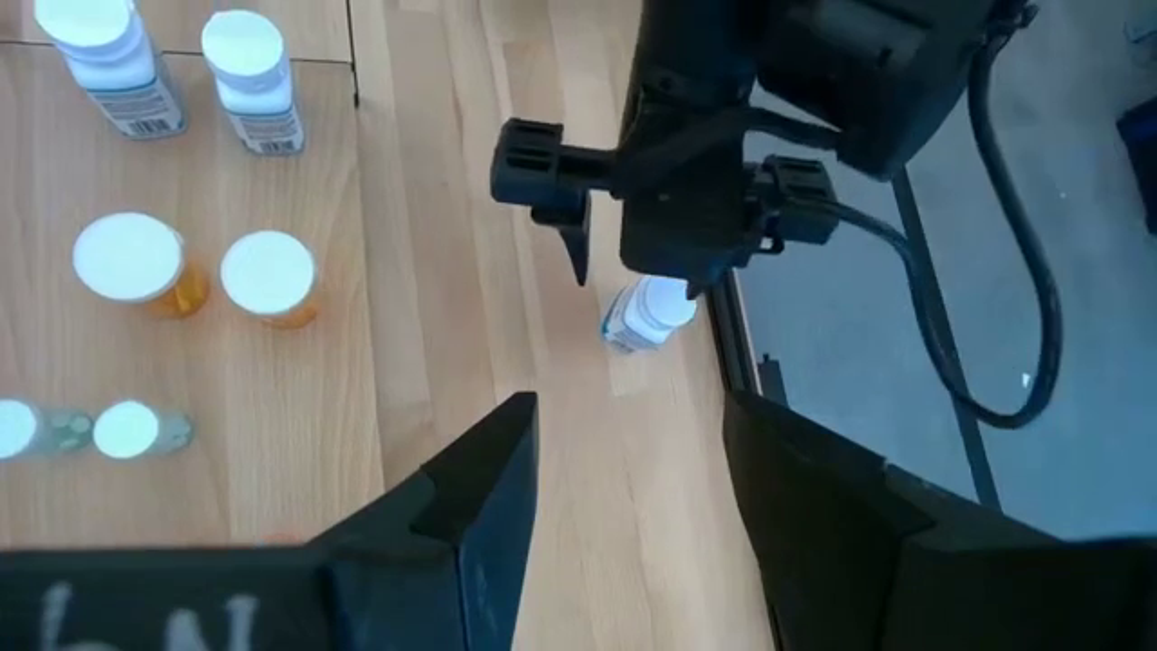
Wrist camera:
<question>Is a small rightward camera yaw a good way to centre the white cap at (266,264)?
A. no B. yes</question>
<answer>A</answer>
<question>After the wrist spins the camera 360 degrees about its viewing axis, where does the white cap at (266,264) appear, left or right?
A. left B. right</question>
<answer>A</answer>
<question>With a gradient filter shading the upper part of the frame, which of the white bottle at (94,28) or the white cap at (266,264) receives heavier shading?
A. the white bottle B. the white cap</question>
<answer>A</answer>
